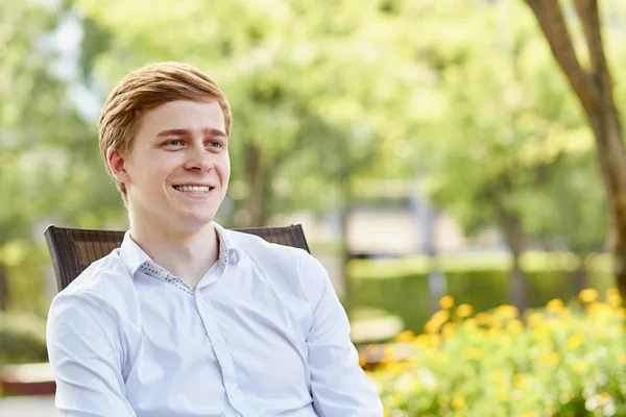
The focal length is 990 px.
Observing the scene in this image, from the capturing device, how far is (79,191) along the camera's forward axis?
48.7 ft

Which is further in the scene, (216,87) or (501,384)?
(501,384)

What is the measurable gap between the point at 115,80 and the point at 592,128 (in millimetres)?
9199

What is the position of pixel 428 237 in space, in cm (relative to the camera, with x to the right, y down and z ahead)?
(261, 65, 2245)

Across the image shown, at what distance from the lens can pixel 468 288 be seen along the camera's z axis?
19703 mm

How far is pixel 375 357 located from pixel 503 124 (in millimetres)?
5500

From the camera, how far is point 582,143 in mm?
15172

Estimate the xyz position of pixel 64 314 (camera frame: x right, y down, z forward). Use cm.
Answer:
(-42, 18, 170)

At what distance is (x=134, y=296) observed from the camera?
178 cm

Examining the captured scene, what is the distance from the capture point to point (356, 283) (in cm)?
1891

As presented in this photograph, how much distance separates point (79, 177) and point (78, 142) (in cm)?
54

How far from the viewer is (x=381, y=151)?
15828 millimetres

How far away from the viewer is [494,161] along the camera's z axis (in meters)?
15.9

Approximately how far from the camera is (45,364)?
13.8 metres

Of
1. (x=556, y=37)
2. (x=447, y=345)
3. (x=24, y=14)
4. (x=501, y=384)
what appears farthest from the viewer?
(x=24, y=14)

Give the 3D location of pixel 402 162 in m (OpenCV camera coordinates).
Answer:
(1.48, -0.77, 16.52)

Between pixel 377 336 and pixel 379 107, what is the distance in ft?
12.8

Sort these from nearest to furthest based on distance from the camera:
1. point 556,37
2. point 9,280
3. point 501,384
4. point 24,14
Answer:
point 556,37, point 501,384, point 24,14, point 9,280

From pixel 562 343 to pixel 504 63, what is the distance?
10670 millimetres

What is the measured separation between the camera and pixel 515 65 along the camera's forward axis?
15.6 metres

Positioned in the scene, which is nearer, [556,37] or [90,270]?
[90,270]

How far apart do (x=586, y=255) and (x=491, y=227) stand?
205cm
